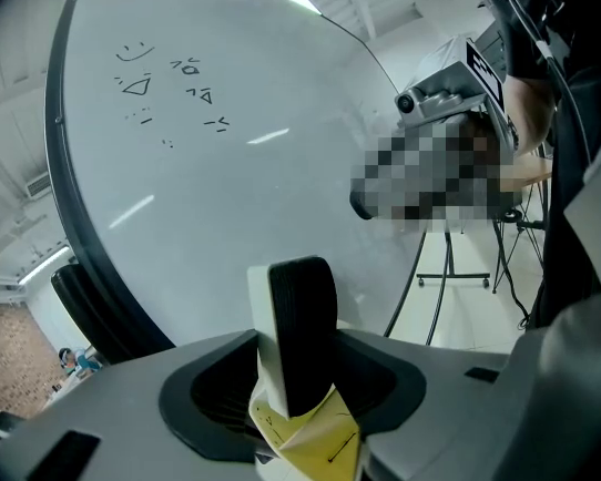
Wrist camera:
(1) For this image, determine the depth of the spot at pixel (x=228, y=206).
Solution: about 12.1 cm
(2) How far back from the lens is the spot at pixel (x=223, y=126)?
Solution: about 12.1 cm
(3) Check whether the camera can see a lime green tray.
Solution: no
